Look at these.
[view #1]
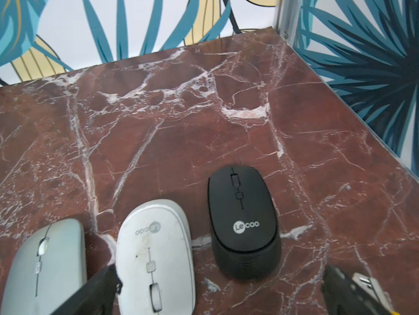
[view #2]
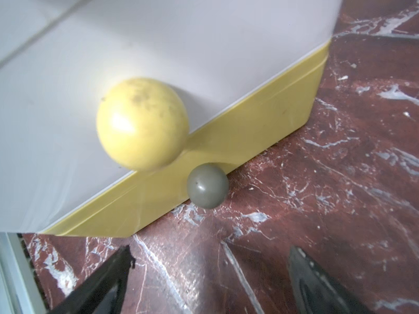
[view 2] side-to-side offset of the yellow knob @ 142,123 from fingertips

About 1.8cm left, I think.

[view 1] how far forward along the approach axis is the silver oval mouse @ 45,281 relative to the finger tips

Around 4.0cm forward.

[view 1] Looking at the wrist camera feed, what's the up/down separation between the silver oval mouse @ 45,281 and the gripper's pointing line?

Looks like 6.3cm down.

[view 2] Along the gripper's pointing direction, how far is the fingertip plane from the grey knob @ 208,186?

2.8cm more.

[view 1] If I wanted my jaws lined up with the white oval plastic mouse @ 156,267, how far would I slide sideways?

Roughly 4.8cm left.

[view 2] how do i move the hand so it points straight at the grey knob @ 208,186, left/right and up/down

Move 0.1cm left and 2.2cm up.

